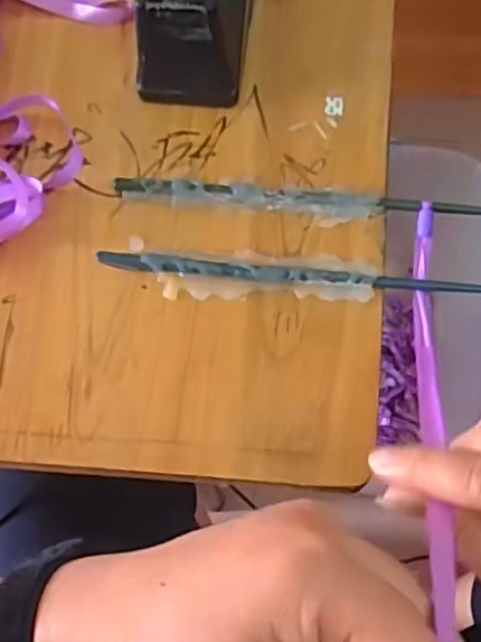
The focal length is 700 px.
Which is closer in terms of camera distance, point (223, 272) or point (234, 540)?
point (234, 540)

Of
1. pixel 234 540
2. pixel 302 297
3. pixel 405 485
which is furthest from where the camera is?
pixel 302 297

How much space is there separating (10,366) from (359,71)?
0.27 metres

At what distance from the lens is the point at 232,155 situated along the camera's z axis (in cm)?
43.3

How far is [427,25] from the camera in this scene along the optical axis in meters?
1.18

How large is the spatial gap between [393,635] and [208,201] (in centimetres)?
27.8

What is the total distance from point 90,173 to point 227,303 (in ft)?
0.38

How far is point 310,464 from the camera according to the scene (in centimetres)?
35.4

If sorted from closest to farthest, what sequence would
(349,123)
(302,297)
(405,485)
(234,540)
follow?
1. (234,540)
2. (405,485)
3. (302,297)
4. (349,123)

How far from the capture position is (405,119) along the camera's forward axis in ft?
4.16

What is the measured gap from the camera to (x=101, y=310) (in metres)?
0.40

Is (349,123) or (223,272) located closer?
(223,272)

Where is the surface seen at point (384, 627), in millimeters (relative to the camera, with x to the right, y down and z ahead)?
(43, 91, 198)

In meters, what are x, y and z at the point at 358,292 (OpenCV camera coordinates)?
(0.065, -0.013, 0.391)

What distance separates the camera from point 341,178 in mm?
424

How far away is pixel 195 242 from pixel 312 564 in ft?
0.82

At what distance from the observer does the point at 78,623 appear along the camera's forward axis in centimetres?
21.7

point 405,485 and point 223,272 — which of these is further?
point 223,272

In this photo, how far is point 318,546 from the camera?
0.20m

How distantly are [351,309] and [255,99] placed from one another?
5.85 inches

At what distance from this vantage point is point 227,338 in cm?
38.3

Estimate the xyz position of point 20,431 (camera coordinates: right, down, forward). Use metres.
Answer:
(-0.116, 0.060, 0.369)

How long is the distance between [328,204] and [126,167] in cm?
12.0
